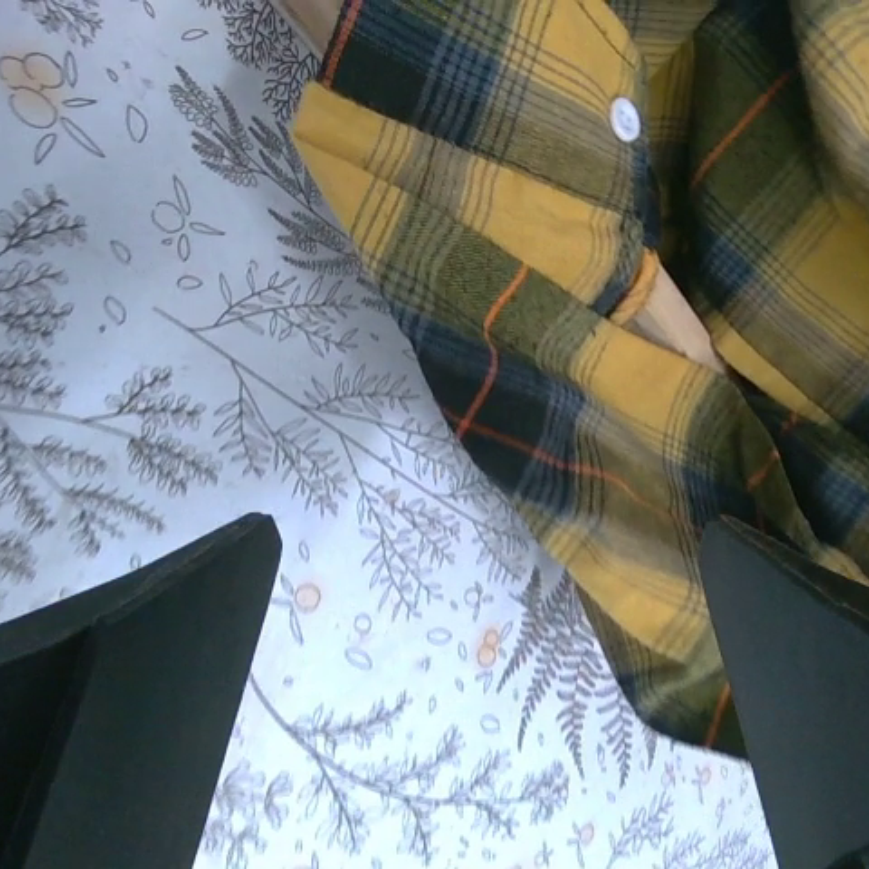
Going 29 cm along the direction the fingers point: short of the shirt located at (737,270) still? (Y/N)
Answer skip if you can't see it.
N.
